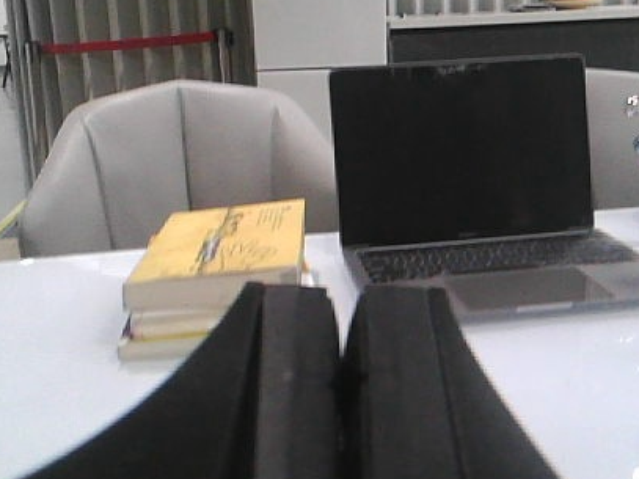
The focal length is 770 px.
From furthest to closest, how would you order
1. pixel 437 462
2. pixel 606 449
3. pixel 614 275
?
pixel 614 275 → pixel 606 449 → pixel 437 462

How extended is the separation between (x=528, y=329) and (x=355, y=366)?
23.46 inches

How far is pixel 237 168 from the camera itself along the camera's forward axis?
1.199 metres

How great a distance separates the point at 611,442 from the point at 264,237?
0.349 metres

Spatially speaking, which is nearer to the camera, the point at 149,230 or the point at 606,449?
the point at 606,449

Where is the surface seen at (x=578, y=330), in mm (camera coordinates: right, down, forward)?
(220, 77, 660)

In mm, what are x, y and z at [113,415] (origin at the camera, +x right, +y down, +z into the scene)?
(-146, 124, 571)

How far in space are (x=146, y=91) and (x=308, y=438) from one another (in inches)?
46.36

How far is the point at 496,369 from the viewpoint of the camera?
602mm

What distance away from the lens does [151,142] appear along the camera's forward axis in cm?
118.3

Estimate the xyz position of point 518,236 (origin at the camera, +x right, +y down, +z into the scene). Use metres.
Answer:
(0.227, -0.004, 0.874)

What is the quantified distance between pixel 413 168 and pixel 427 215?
5.6 centimetres

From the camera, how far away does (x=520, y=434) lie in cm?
8.5

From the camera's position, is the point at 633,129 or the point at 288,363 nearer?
the point at 288,363

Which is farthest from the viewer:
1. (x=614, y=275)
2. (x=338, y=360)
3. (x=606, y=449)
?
(x=614, y=275)

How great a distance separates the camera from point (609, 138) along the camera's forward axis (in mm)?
1182

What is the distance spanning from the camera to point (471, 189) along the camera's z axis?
2.855 feet

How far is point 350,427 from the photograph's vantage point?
0.288 ft

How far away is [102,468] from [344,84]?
787mm

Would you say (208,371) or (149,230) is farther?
(149,230)

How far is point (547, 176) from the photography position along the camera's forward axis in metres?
0.879

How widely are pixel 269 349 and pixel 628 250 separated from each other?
78.4 centimetres

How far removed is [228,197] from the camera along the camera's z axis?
120.2 centimetres
